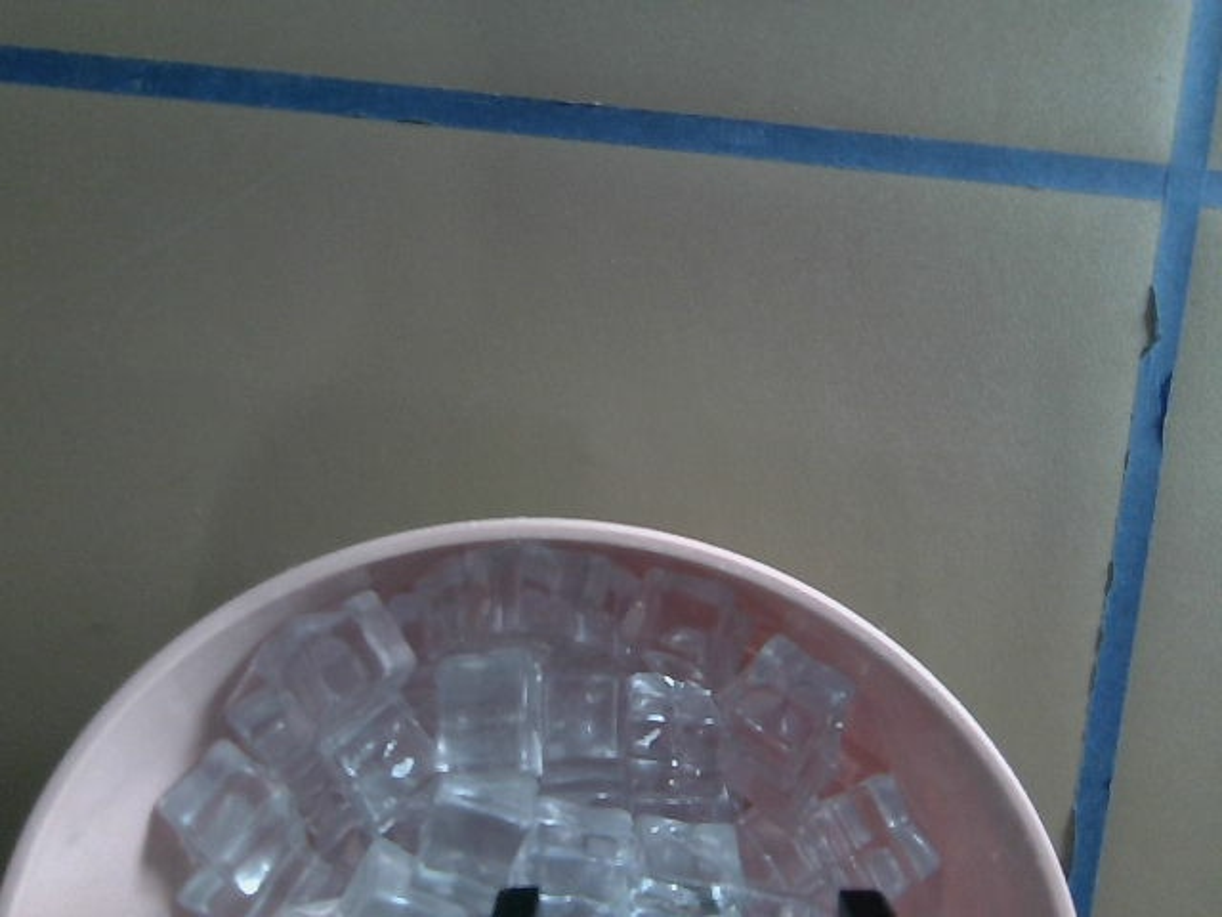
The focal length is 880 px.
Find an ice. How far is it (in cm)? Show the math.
Location: (489, 711)
Edges: (489, 652), (489, 770)
Span in the image = 770 - 652 = 118 px
Real span ≈ 2.6 cm
Distance = focal length · real span / span in the image = 880 · 2.6 / 118 = 19.4 cm
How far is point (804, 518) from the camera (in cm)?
25.2
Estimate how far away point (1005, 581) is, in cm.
25.3
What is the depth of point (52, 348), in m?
0.25
